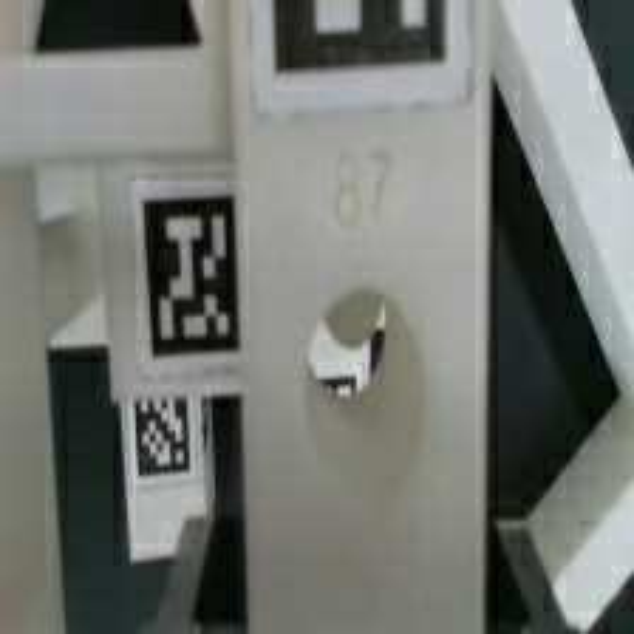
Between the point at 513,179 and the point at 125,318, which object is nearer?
the point at 125,318

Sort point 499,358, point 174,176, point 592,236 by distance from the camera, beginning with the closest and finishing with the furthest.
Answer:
point 174,176, point 592,236, point 499,358

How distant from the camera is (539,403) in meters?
0.211

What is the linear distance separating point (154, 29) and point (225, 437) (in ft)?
0.346

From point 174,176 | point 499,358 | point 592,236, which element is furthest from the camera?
point 499,358

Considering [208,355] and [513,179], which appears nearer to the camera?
[208,355]

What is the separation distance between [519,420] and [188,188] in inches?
6.79

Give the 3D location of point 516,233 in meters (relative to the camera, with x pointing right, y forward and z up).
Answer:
(0.088, 0.202, 0.020)

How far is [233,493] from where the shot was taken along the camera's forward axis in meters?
0.215

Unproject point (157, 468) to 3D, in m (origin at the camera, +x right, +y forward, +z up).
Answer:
(-0.066, 0.179, -0.035)

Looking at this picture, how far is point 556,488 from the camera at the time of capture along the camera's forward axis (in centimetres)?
21.3

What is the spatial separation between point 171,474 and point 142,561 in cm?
5.6

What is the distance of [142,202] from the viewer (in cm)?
10.0

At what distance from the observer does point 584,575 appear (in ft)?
0.629

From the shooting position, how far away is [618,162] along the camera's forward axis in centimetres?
17.2

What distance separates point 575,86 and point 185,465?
171 millimetres

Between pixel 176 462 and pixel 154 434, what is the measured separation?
0.036 feet

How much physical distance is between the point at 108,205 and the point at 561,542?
0.640ft

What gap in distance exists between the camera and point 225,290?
0.103 meters

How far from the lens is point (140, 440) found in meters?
0.178

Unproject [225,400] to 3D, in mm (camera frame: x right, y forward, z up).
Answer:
(-45, 208, -23)

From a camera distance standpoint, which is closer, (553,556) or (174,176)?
(174,176)

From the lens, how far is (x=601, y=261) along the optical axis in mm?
178
